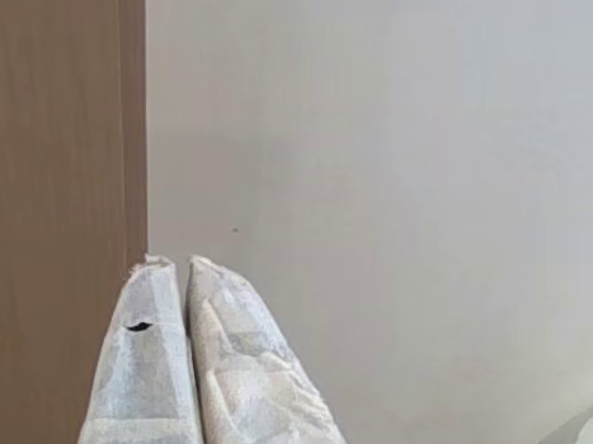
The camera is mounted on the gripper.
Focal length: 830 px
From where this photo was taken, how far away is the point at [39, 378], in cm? Somewhere near 49.9 cm.
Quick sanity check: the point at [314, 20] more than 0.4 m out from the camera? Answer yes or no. yes
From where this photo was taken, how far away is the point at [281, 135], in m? 0.664 m, roughly.
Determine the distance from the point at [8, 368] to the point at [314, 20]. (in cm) It's about 32.6 cm.
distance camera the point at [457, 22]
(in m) 0.666 m.
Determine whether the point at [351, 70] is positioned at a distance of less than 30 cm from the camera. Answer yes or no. no
